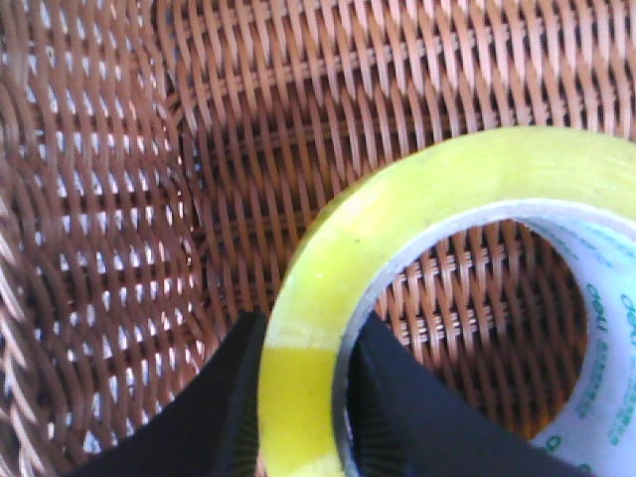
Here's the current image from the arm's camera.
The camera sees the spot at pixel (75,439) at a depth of 5in.
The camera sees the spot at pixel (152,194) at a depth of 6in.
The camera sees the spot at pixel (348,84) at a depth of 7in.
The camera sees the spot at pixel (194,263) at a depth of 7in.
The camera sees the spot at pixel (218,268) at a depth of 7in.
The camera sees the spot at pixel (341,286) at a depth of 4in.
